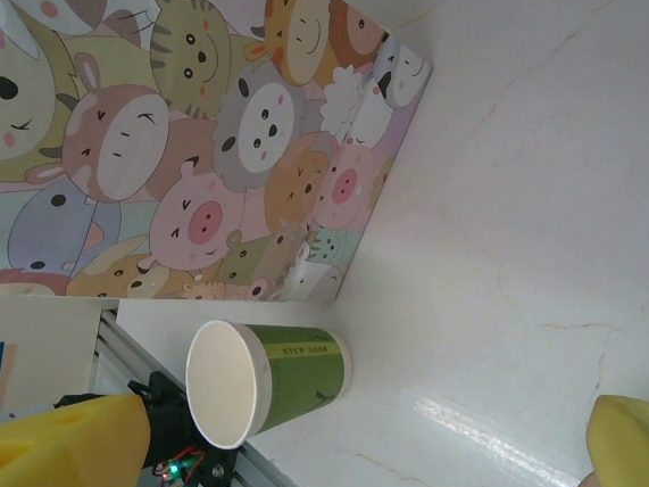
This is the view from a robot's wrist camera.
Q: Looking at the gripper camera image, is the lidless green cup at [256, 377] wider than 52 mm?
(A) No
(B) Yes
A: B
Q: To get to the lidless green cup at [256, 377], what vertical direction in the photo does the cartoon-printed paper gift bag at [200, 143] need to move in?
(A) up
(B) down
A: B
